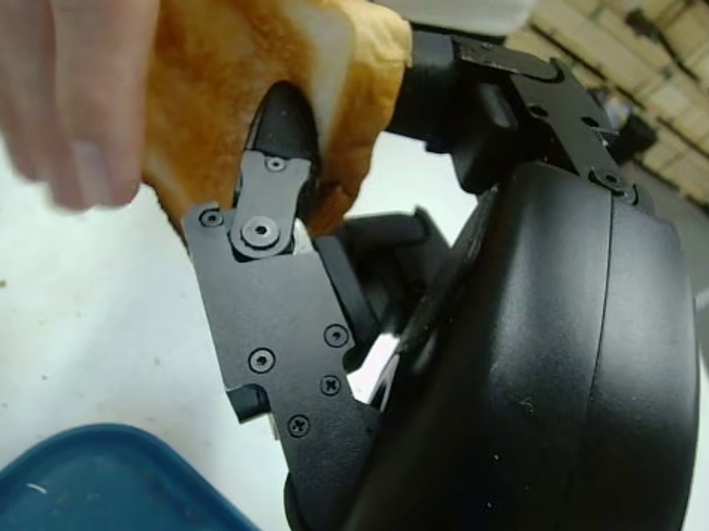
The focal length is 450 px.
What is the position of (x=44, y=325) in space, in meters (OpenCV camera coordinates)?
(-0.137, 0.027, 0.206)

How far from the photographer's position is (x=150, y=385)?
0.702 feet

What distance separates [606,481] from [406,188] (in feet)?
1.160

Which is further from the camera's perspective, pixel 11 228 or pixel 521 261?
pixel 11 228

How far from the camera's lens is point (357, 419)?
2.70 inches

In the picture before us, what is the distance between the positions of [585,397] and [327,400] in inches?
1.44

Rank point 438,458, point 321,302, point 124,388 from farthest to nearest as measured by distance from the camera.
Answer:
point 124,388 > point 321,302 > point 438,458

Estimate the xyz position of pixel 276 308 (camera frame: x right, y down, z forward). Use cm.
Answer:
(-1.3, 0.7, 7.4)

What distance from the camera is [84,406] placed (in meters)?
0.197

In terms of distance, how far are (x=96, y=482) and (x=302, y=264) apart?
16.1cm

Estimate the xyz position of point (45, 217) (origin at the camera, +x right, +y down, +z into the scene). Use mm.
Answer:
(-154, -24, 233)

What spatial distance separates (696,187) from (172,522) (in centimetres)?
371.4

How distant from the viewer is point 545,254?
6.6cm

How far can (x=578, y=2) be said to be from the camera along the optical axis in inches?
92.50

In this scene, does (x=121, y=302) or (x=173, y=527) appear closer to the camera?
(x=173, y=527)

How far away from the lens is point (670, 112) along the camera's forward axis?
8.734ft

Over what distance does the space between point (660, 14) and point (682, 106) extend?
1.958 ft

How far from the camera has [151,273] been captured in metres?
0.243

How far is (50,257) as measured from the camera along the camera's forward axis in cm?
22.4

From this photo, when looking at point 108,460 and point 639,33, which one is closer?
point 108,460

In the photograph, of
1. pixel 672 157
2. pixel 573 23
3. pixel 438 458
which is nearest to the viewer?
pixel 438 458

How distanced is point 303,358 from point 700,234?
3.301 meters

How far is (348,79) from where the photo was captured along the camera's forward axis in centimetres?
9.0
